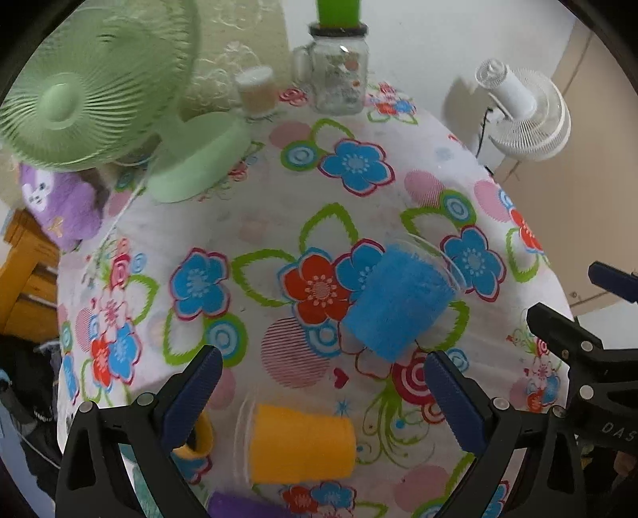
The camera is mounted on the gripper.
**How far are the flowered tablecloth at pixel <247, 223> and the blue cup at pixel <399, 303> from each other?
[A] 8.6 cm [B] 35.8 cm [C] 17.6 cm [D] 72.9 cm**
C

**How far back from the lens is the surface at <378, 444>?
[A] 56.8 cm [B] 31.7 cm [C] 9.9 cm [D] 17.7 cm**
D

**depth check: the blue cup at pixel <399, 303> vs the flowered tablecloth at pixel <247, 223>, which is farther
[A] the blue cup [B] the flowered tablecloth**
B

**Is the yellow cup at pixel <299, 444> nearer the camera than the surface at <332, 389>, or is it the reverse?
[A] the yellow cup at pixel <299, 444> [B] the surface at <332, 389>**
A

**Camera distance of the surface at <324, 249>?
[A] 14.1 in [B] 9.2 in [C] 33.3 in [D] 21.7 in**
B

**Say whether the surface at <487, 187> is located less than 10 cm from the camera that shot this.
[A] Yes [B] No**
B

